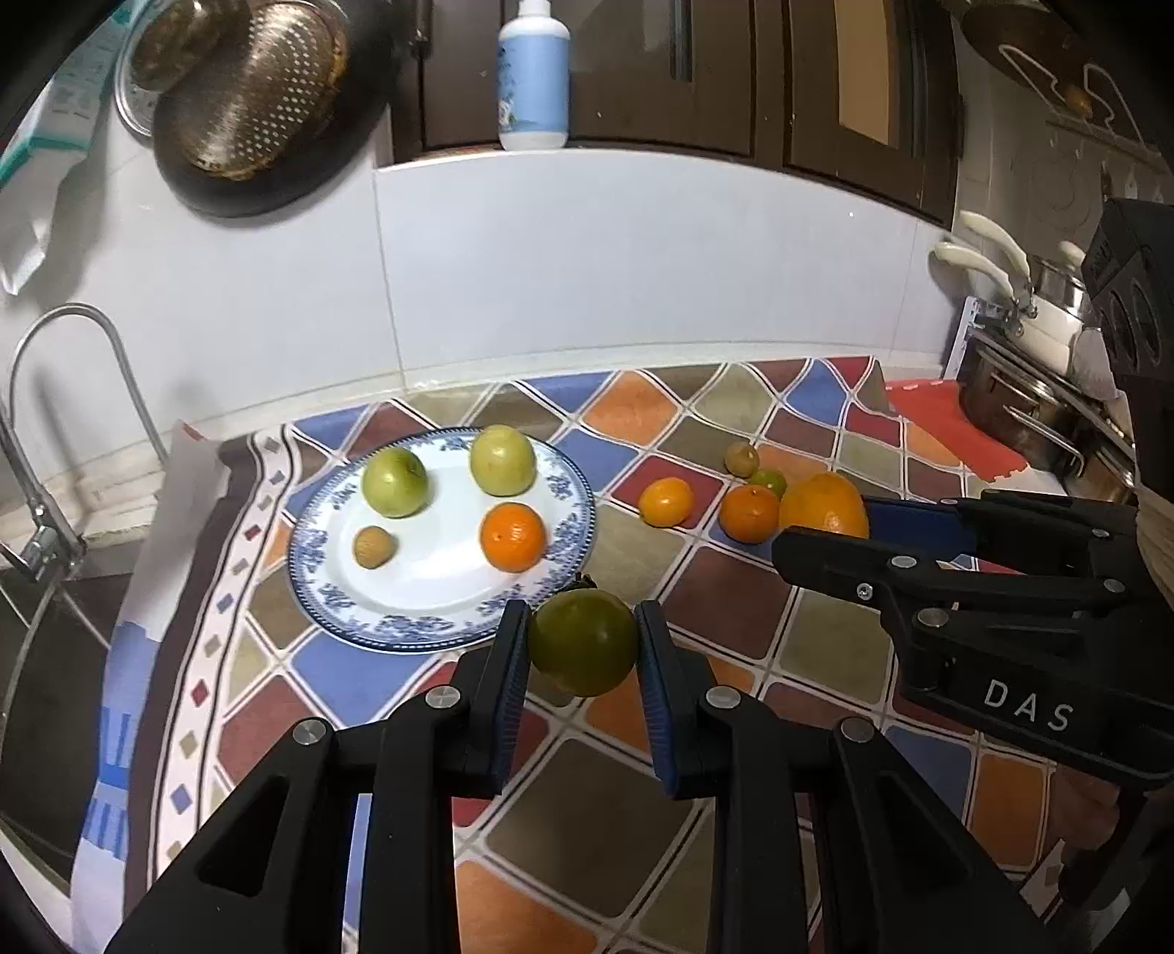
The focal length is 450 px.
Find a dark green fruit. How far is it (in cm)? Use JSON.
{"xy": [582, 643], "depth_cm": 9.9}
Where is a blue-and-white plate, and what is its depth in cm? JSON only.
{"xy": [332, 542], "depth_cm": 28.3}
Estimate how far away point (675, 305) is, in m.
0.393
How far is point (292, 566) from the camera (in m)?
0.254
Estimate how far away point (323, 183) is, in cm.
24.6
